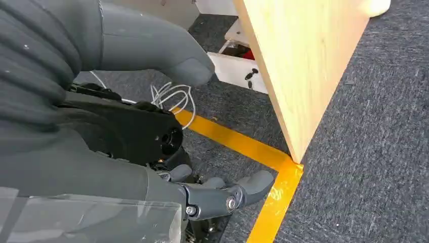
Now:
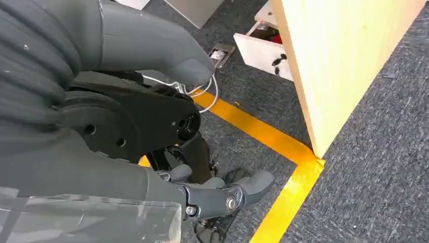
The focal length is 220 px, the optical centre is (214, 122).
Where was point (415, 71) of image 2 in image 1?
[369, 77]
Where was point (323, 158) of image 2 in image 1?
[301, 163]
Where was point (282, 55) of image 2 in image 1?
[253, 70]
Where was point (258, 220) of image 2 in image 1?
[246, 231]
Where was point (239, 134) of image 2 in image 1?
[219, 148]
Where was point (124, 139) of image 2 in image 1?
[111, 153]
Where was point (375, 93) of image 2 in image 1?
[339, 98]
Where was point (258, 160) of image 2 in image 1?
[241, 171]
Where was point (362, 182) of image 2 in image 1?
[339, 181]
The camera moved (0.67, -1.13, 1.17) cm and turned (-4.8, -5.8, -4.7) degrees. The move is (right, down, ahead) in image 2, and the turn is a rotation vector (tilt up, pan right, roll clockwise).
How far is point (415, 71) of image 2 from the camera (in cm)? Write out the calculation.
Same point in image 1: (369, 77)
Lens distortion: small
Without the rotation = (369, 77) rotated by (4.8, 5.8, 4.7) degrees = (413, 68)
Disparity in y = 68 - 71 = -3 px, too small to triangulate
Estimated depth ~ 61.2 cm
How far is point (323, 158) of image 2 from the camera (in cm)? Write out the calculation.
Same point in image 1: (301, 163)
Lens distortion: small
Without the rotation = (301, 163) rotated by (4.8, 5.8, 4.7) degrees = (323, 154)
Disparity in y = 154 - 158 = -4 px, too small to triangulate
Estimated depth ~ 60.5 cm
